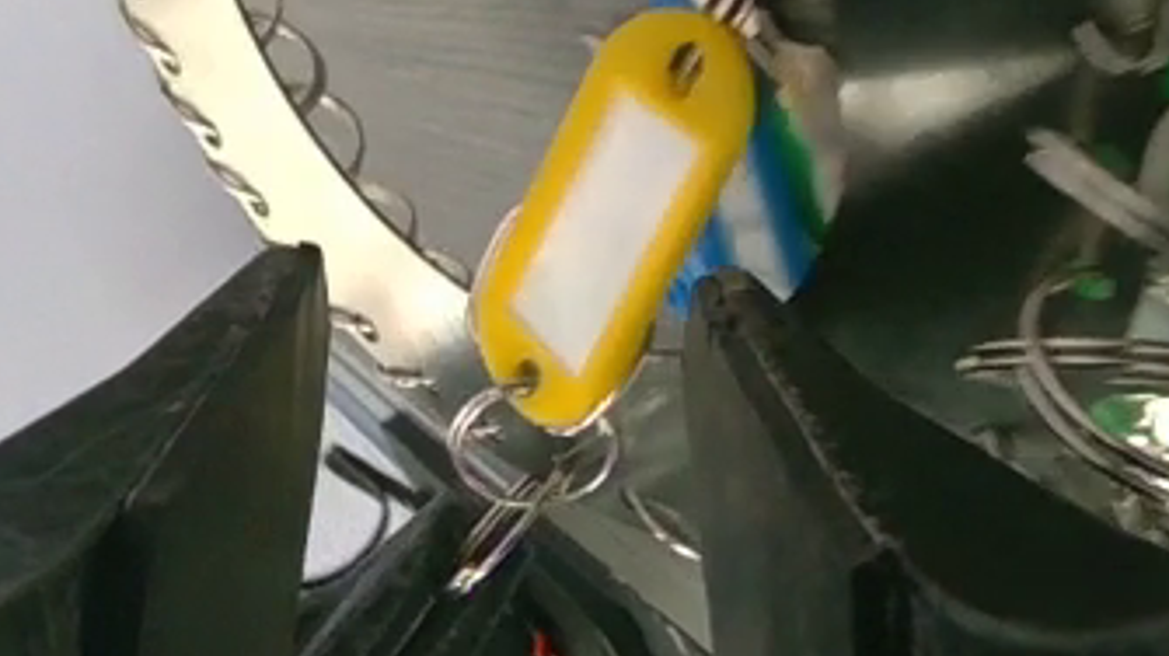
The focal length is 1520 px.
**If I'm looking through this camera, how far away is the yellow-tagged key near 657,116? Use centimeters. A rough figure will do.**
16

